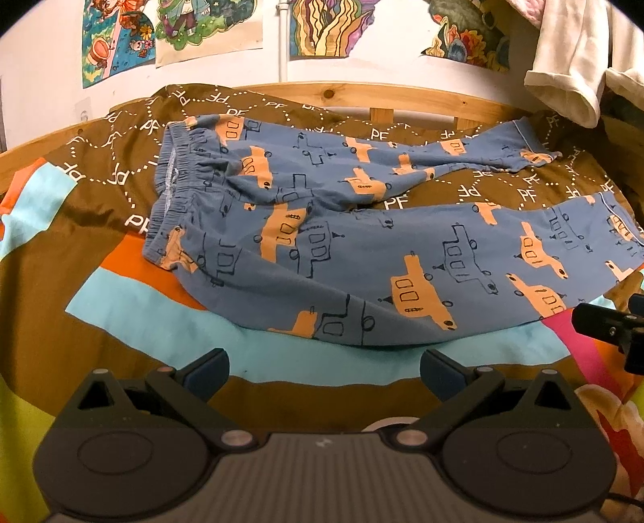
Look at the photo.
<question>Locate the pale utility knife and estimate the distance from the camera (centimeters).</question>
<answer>not in this picture</answer>
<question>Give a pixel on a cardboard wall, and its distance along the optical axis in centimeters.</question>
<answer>not visible</answer>
<question>Can you see the bedspread? True or false?</question>
<answer>true</answer>
<question>Check whether the distance from the camera to the pants near x=362, y=258 exceeds 20 cm. True or false?</question>
<answer>true</answer>
